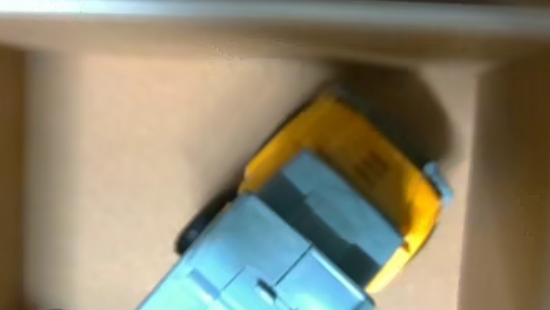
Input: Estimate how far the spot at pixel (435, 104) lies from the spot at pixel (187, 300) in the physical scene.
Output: approx 11.9 centimetres
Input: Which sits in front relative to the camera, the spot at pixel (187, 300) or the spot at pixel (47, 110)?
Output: That's the spot at pixel (187, 300).
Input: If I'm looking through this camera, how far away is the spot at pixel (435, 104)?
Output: 20.0 centimetres, roughly.
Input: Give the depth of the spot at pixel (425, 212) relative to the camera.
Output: 15.6 centimetres, roughly.
